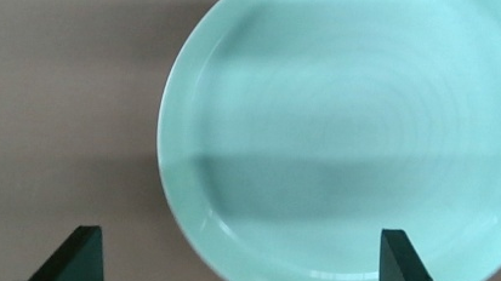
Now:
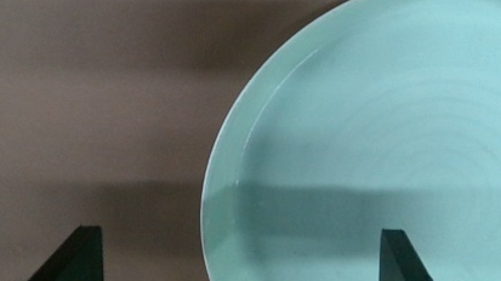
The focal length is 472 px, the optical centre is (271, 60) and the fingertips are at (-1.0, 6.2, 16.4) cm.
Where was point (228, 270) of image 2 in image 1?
[195, 223]
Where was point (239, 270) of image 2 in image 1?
[205, 223]
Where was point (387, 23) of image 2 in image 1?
out of view
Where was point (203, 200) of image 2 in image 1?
[160, 167]
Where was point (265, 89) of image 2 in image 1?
[195, 62]
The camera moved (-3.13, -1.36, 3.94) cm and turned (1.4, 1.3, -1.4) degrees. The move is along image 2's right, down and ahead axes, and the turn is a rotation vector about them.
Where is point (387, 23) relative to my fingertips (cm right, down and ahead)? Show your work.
In image 1: out of view, so can't triangulate
Estimated depth ≈ 17.3 cm
Right of the camera = (x − centre x) × depth / focal length = (387 − 271) × 17.3 / 472 = 4.3 cm
Down from the camera = (y − centre y) × depth / focal length = (23 − 60) × 17.3 / 472 = -1.4 cm
Offset = (right, down, depth) − fingertips = (4.3, -1.4, 17.3) − (-1.0, 6.2, 16.4) = (5.3, -7.6, 0.9) cm
Between the fingers? no
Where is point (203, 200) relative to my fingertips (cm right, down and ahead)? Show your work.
In image 1: (160, 167)
Lens distortion: small
With the camera's turn undone = (160, 167) rotated by (-1.4, -1.3, 1.4) degrees = (145, 177)
Disparity in x = 145 − 203 = -58 px
Pixels from centre = 145 − 271 = -126 px
Depth = (focal length × move right − pixels from centre × move ahead) / disparity = (472 × (-3.13) − (-126) × 3.94) / (-58) = (-1477.36 − (-496.44)) / (-58) = -980.92 / (-58) = 16.9 cm
Right of the camera = (x − centre x) × depth / focal length = (203 − 271) × 16.9 / 472 = -2.4 cm
Down from the camera = (y − centre y) × depth / focal length = (200 − 60) × 16.9 / 472 = 5.0 cm
Offset = (right, down, depth) − fingertips = (-2.4, 5.0, 16.9) − (-1.0, 6.2, 16.4) = (-1.4, -1.2, 0.5) cm
Between the fingers? maybe
